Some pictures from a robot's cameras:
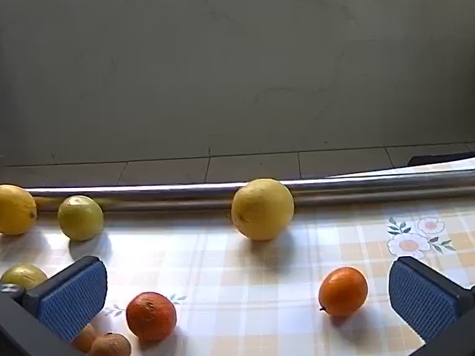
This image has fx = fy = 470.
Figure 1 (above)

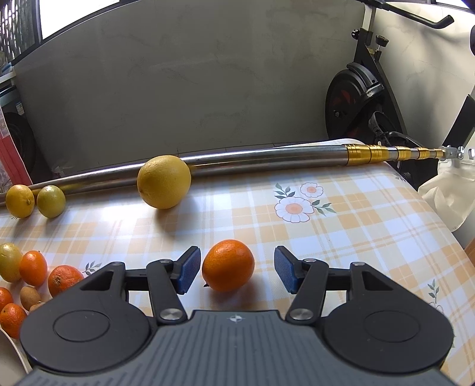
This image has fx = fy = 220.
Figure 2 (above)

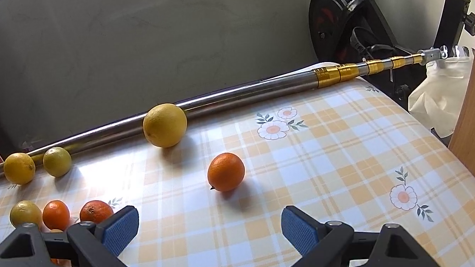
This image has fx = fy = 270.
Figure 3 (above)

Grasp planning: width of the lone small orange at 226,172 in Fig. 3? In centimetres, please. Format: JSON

{"estimate_cm": 3.6}

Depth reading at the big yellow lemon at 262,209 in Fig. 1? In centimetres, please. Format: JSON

{"estimate_cm": 40.8}

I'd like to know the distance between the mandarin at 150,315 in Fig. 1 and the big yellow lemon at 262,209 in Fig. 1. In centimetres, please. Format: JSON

{"estimate_cm": 13.8}

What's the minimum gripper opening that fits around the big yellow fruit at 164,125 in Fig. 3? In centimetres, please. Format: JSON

{"estimate_cm": 5.7}

